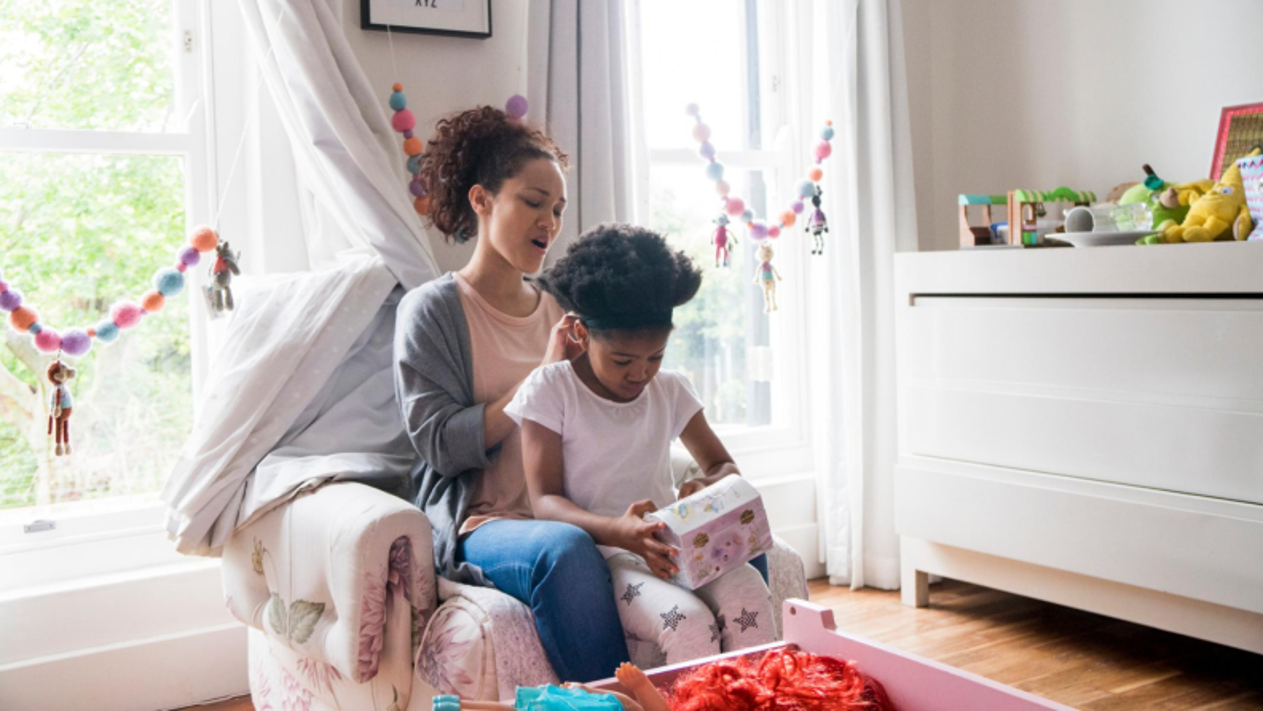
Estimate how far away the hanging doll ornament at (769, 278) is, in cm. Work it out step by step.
Endpoints: (759, 245), (775, 310)
True size ≈ 16.5 cm
Size in the image = √((775 - 759)² + (310 - 245)²) = 67 px
Focal length ≈ 1040 px
Depth = focal length · true size / size in the image = 1040 · 16.5 / 67 = 256.1 cm
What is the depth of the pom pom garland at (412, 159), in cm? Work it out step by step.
Endpoints: (393, 84), (428, 214)
True size ≈ 28.0 cm
Size in the image = √((428 - 393)² + (214 - 84)²) = 135 px
Depth = focal length · true size / size in the image = 1040 · 28.0 / 135 = 215.7 cm
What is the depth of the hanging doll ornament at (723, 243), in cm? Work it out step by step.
Endpoints: (723, 213), (723, 267)
True size ≈ 12.9 cm
Size in the image = 267 - 213 = 54 px
Depth = focal length · true size / size in the image = 1040 · 12.9 / 54 = 248.4 cm
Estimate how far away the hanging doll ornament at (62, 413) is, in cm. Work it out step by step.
Endpoints: (61, 359), (61, 456)
True size ≈ 17.0 cm
Size in the image = 456 - 359 = 97 px
Depth = focal length · true size / size in the image = 1040 · 17.0 / 97 = 182.3 cm
